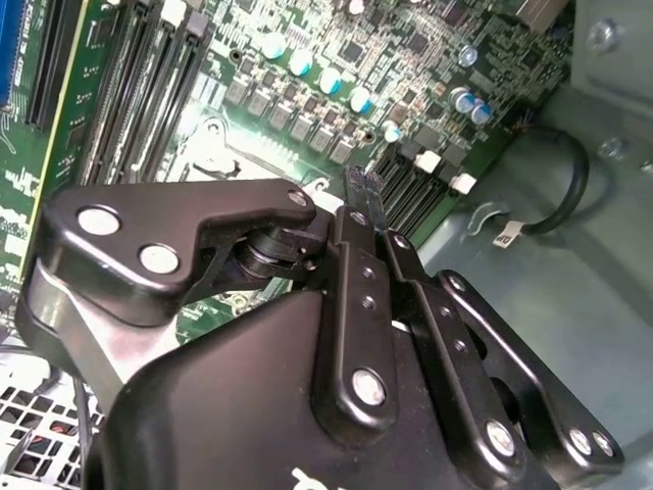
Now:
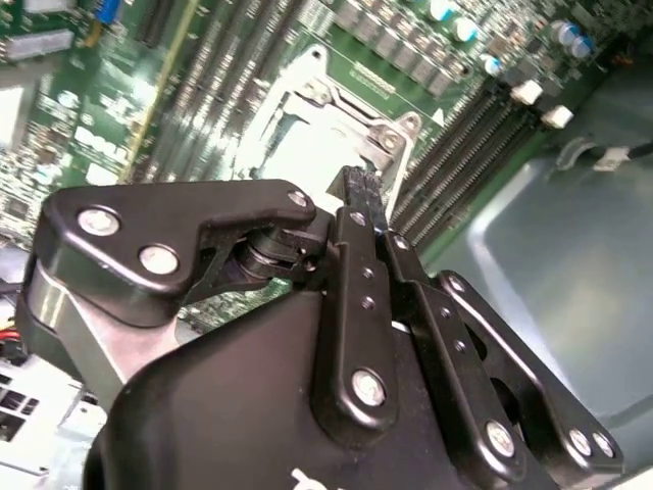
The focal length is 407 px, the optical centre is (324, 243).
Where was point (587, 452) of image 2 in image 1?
on the gripper
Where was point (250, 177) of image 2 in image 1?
hidden
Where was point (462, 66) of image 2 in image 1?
[364, 132]
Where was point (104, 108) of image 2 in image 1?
[10, 183]
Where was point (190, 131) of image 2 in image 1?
hidden
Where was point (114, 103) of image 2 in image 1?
[20, 178]
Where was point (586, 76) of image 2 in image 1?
[492, 137]
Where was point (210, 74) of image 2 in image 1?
[109, 149]
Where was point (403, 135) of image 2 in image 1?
hidden
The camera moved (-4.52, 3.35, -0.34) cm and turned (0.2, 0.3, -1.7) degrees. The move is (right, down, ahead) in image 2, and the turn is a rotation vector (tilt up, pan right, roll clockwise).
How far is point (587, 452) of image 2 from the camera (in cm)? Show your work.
Match in image 1: it moves with the camera, so can't triangulate
Depth by eye ~ 8.6 cm
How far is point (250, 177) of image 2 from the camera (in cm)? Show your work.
Match in image 1: hidden, so can't triangulate
Depth by eye ~ 21.2 cm
